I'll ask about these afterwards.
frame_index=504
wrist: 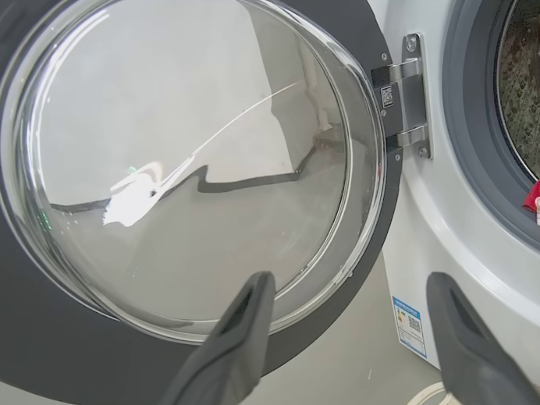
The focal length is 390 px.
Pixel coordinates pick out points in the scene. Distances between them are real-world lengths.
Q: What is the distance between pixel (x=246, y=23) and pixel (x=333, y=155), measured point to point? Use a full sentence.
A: The actual distance between pixel (x=246, y=23) and pixel (x=333, y=155) is close to 153 mm.
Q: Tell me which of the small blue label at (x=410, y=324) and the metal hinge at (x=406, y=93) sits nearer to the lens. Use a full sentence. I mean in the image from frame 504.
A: Of the small blue label at (x=410, y=324) and the metal hinge at (x=406, y=93), the shallower in depth is the metal hinge.
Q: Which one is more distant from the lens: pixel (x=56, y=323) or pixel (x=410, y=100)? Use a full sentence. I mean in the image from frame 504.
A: Ranking pixel (x=56, y=323) and pixel (x=410, y=100) by depth, the farther comes out as pixel (x=410, y=100).
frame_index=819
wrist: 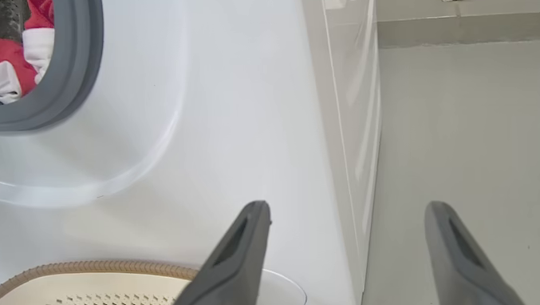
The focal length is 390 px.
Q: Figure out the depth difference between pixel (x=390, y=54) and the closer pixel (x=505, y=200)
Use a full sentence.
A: Pixel (x=390, y=54) is more remote from the camera than pixel (x=505, y=200) by 454 mm.
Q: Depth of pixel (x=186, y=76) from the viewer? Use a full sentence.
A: Looking through the camera, pixel (x=186, y=76) is about 280 mm away.
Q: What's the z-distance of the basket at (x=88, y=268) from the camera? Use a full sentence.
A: Looking through the camera, the basket at (x=88, y=268) is about 472 mm away.
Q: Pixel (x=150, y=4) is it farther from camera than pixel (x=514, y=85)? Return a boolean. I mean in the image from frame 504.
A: false
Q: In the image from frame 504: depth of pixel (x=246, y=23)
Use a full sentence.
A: Pixel (x=246, y=23) sits 371 mm from the camera.
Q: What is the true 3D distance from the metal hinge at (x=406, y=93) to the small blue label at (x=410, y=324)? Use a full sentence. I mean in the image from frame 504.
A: From the metal hinge at (x=406, y=93) to the small blue label at (x=410, y=324) it is 389 mm.
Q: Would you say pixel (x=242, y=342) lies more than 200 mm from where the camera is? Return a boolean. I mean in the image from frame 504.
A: false
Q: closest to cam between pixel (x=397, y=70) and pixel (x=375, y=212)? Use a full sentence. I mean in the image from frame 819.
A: Of pixel (x=397, y=70) and pixel (x=375, y=212), the shallower in depth is pixel (x=375, y=212).
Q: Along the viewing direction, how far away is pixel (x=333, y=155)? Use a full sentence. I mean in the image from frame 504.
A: Measured from the camera, pixel (x=333, y=155) is 436 mm away.
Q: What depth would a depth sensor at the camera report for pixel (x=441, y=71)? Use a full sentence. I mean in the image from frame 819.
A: The distance from the camera to pixel (x=441, y=71) is 897 mm.
